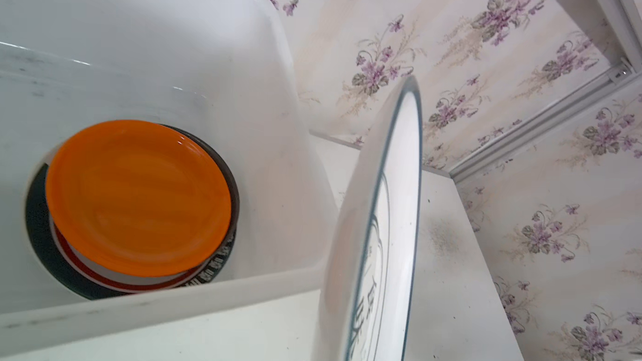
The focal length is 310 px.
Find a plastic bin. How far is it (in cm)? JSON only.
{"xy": [47, 31], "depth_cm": 30.2}
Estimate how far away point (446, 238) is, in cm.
64.7
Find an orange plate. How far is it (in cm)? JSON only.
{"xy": [136, 188], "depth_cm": 29.7}
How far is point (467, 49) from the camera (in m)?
0.516
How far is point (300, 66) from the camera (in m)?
0.465
